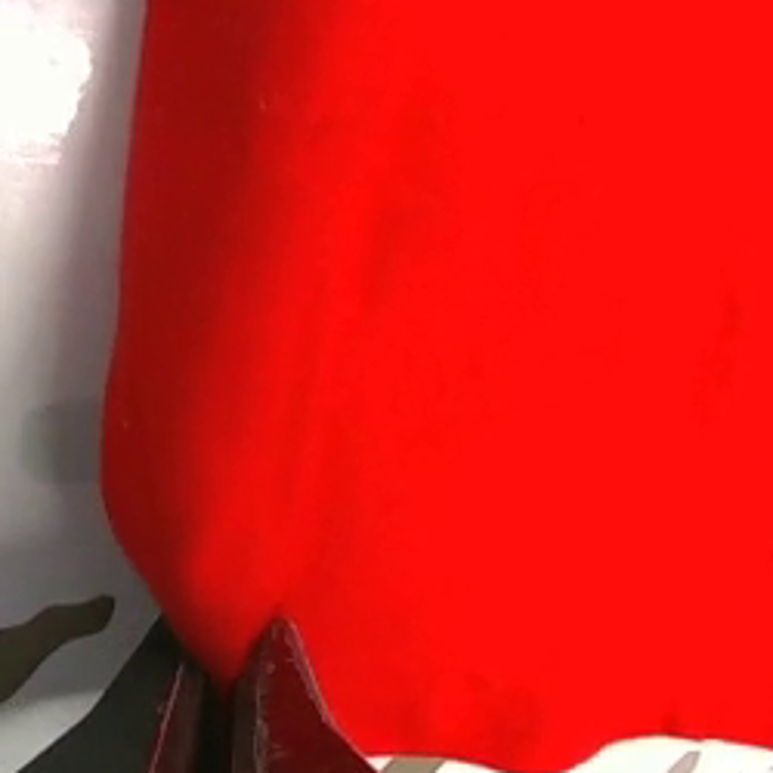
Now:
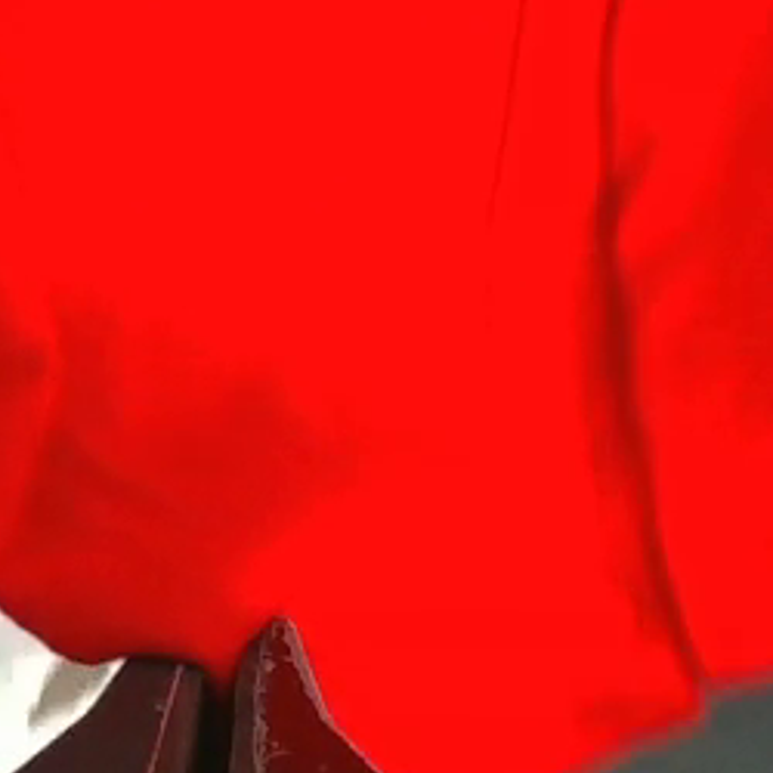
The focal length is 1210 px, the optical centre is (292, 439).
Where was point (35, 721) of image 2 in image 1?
out of view
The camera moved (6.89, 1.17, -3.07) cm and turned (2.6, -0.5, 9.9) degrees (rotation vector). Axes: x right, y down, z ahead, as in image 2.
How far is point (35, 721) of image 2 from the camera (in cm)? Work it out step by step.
In image 1: out of view, so can't triangulate
Depth ≈ 22.0 cm
